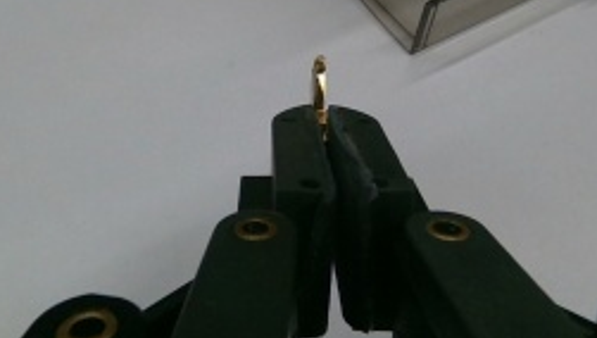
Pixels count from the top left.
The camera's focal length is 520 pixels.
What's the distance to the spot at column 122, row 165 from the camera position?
roughly 20 centimetres
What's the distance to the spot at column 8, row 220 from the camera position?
roughly 19 centimetres
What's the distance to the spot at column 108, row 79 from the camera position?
roughly 23 centimetres
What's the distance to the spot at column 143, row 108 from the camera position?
roughly 22 centimetres
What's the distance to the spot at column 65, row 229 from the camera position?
roughly 19 centimetres
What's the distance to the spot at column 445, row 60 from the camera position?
roughly 23 centimetres
